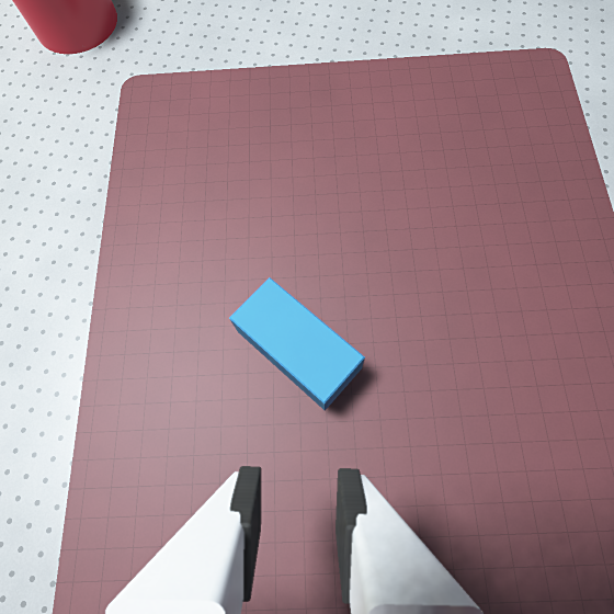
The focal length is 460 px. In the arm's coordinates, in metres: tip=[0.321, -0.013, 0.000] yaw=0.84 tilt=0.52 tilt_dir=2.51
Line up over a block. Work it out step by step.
Block: at (297, 342)
Going straight down, the gripper lands at: (309, 491)
Offset right in the image ≈ -0.004 m
Offset up in the image ≈ 0.052 m
Image right, in the arm's axes = (cos(yaw), sin(yaw)) = (cos(0.84), sin(0.84)) = (0.667, 0.745)
Image up, in the arm's axes = (-sin(yaw), cos(yaw)) = (-0.745, 0.667)
Move = offset right × image right + offset up × image up = -0.004 × (0.667, 0.745) + 0.052 × (-0.745, 0.667) = (-0.041, 0.032) m
New position = tip + move = (0.321, -0.013) + (-0.041, 0.032) = (0.280, 0.019) m
Distance to move = √((-0.041)² + 0.032²) = 0.052 m
Lined up to begin with (within 0.02 m)? 0.052 ≥ 0.02, so no
